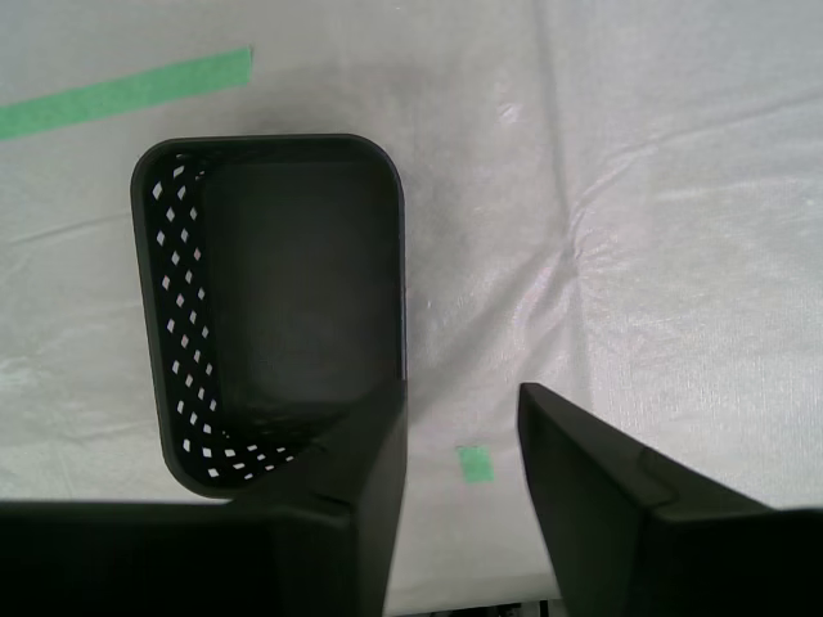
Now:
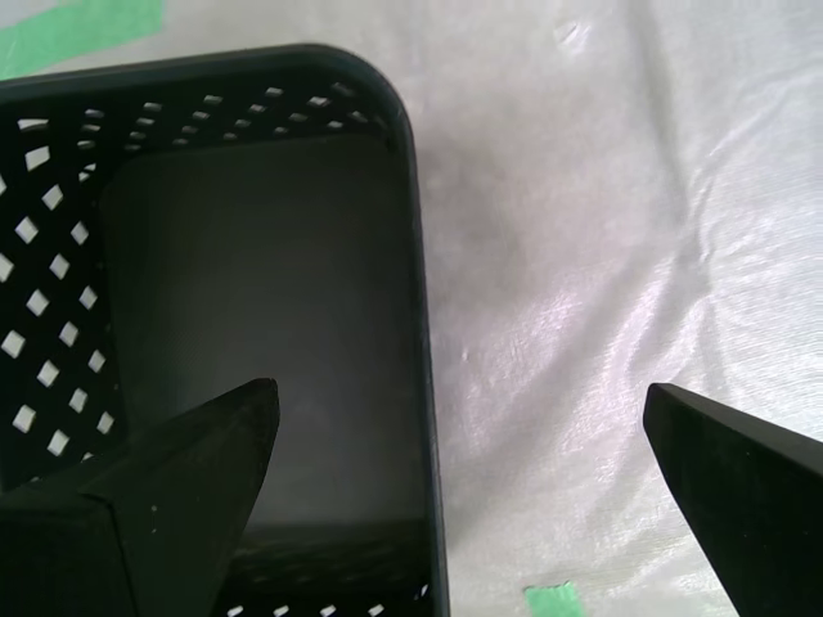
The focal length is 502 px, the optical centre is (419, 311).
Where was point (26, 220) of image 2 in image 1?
[170, 208]
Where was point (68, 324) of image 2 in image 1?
[188, 271]
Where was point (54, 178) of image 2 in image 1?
[183, 181]
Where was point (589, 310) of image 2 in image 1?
[506, 282]
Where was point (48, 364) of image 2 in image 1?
[180, 295]
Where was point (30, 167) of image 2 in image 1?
[174, 177]
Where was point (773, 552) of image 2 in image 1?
on the gripper
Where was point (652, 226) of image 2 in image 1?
[548, 234]
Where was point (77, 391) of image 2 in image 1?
[192, 311]
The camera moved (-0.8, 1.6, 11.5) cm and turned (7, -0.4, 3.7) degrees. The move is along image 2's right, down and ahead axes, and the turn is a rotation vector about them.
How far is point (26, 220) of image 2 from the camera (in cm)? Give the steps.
Same point in image 1: (170, 208)
Lens distortion: small
Corrected for the turn = (170, 208) rotated by (-7, 0.4, -3.7) degrees = (174, 287)
Shift in x = 174 - 26 = 148 px
Pixels from centre = 174 - 419 = -245 px
Depth = (focal length · move right - pixels from centre · move ahead) / shift = (502 · (-0.8) - (-245) · 11.5) / 148 = (-401.6 - (-2817.5)) / 148 = 2415.9 / 148 = 16.3 cm
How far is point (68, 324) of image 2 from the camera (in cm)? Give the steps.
Same point in image 1: (188, 271)
Lens distortion: small
Corrected for the turn = (188, 271) rotated by (-7, 0.4, -3.7) degrees = (192, 347)
Shift in x = 192 - 68 = 124 px
Pixels from centre = 192 - 419 = -227 px
Depth = (focal length · move right - pixels from centre · move ahead) / shift = (502 · (-0.8) - (-227) · 11.5) / 124 = (-401.6 - (-2610.5)) / 124 = 2208.9 / 124 = 17.8 cm
